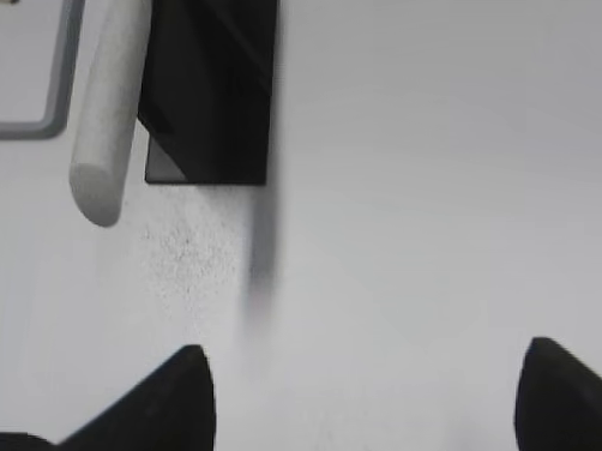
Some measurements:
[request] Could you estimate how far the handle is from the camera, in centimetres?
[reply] 24.4cm
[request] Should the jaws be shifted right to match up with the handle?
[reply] no
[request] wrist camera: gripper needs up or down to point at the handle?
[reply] up
